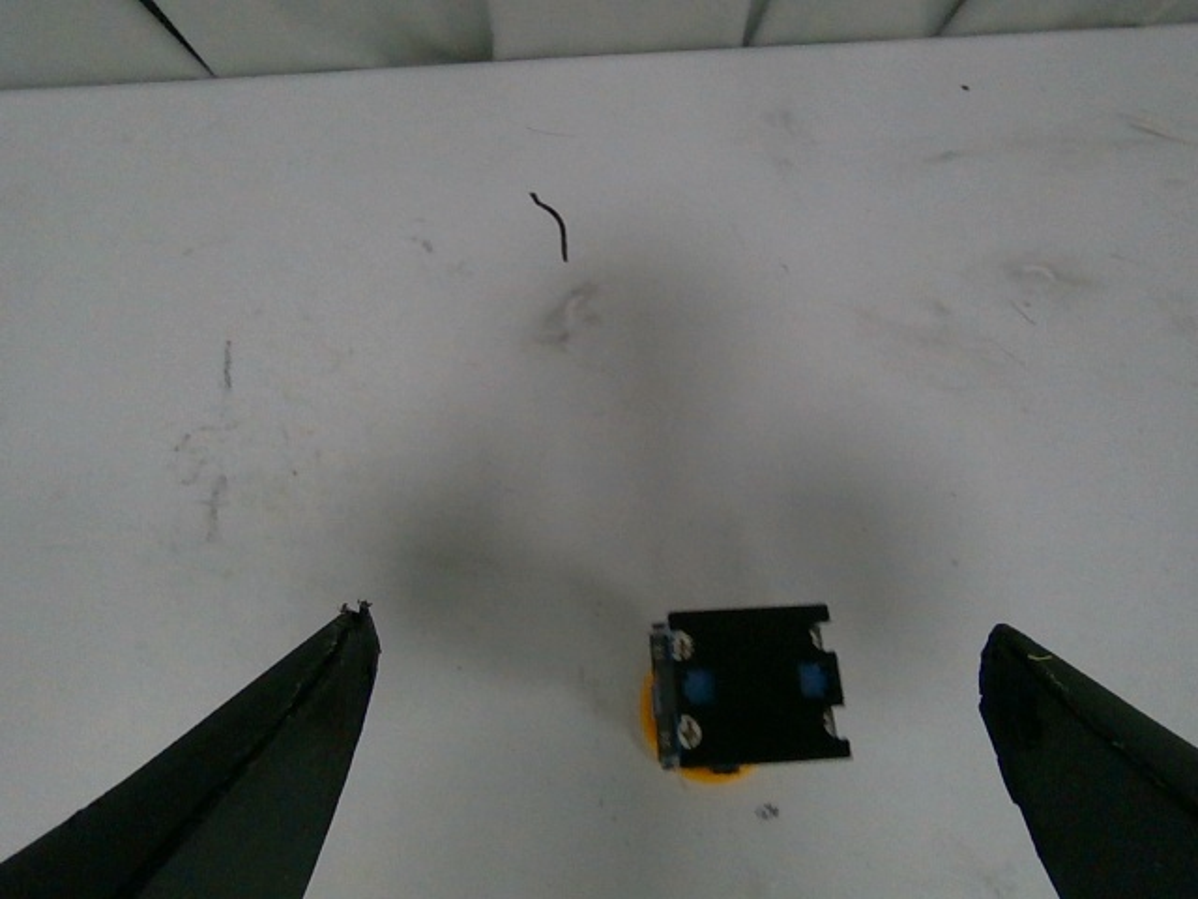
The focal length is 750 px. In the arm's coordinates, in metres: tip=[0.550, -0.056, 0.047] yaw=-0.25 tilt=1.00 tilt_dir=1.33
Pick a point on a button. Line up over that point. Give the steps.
Button: pixel (749, 688)
Where the gripper would land: (643, 690)
Offset right in the picture ≈ 0.020 m
Offset up in the picture ≈ -0.001 m
Picture right, in the arm's axes = (cos(yaw), sin(yaw)) = (cos(-0.25), sin(-0.25)) = (0.969, -0.247)
Picture up, in the arm's axes = (-sin(yaw), cos(yaw)) = (0.247, 0.969)
Move = offset right * picture right + offset up * picture up = 0.020 * (0.969, -0.247) + (-0.001) * (0.247, 0.969) = (0.019, -0.006) m
Target = tip + move = (0.550, -0.056) + (0.019, -0.006) = (0.569, -0.062) m
Distance to move = sqrt(0.019^2 + (-0.006)^2) = 0.01992 m
Lined up before moving (within 0.02 m)? 0.01992 < 0.02, so yes
